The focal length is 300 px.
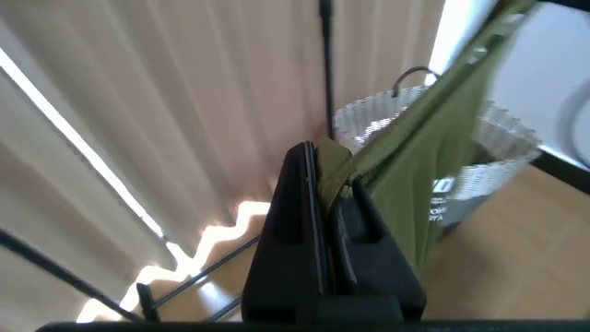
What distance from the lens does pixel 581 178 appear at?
1.140m

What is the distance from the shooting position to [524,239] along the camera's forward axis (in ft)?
3.438

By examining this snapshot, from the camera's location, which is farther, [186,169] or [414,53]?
[414,53]

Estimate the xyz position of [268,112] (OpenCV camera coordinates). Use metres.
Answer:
(-0.080, -0.177, 0.987)

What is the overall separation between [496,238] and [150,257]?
3.966 feet

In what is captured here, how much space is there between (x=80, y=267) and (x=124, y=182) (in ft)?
1.051

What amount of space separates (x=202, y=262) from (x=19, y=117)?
2.387 feet

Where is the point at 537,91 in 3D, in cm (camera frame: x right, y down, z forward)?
(95.2, -28.8, 115.6)

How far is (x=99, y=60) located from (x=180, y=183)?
0.418 metres

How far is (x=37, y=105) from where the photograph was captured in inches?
22.71

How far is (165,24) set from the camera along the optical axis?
0.660 metres

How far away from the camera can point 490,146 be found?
0.935 meters

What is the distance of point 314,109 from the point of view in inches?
43.49

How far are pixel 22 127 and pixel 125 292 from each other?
2.249ft

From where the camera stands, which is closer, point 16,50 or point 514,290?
point 16,50

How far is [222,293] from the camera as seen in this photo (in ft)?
3.395

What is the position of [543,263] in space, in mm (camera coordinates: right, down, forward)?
(835, 326, 990)

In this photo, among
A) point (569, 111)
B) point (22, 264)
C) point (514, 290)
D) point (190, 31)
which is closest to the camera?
point (190, 31)

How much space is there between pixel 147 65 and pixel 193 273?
2.466 feet

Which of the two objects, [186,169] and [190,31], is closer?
[190,31]

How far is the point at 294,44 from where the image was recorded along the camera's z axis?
0.882 meters

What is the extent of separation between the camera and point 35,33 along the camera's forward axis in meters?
0.529

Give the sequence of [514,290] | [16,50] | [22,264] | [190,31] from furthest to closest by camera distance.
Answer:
[514,290]
[22,264]
[190,31]
[16,50]
